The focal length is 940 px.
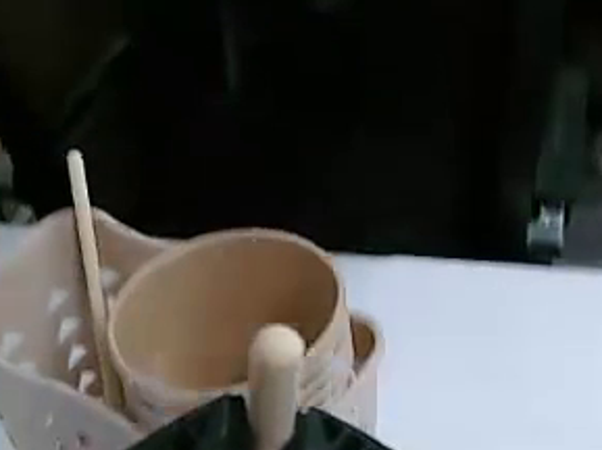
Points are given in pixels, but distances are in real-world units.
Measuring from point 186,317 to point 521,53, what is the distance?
1.374 feet

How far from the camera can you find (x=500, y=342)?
0.505m

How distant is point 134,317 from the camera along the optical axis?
30.2cm

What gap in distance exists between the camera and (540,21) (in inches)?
25.47

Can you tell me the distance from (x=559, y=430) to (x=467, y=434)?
0.149ft

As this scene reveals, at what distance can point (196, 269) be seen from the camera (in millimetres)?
325

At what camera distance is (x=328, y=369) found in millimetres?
277

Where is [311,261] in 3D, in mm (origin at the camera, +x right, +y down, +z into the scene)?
(3, 12, 316)

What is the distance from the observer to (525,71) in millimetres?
678

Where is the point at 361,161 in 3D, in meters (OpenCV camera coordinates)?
(0.051, -0.053, 0.789)

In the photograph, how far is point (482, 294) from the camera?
534 mm

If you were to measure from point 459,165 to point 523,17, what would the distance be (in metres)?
0.151

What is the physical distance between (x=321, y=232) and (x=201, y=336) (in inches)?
21.05

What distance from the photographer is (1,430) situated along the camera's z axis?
0.481m

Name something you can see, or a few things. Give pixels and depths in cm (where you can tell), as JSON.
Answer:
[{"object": "basket", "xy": [17, 363]}, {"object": "upright chopstick", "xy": [88, 242], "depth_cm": 36.5}]
